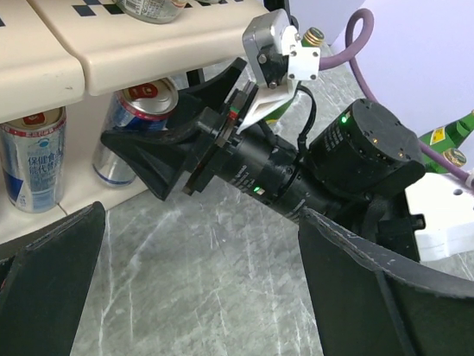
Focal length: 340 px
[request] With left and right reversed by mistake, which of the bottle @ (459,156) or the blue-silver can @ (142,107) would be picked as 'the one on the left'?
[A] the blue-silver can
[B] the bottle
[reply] [B]
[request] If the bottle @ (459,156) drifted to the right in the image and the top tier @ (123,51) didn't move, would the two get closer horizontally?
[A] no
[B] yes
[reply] [A]
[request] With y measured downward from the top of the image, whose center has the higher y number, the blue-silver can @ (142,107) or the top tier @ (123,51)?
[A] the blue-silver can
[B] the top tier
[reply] [A]
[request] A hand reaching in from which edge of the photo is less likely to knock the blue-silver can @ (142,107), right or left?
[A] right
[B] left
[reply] [A]
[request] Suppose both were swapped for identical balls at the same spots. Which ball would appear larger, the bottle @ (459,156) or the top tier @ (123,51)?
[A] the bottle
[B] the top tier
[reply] [B]
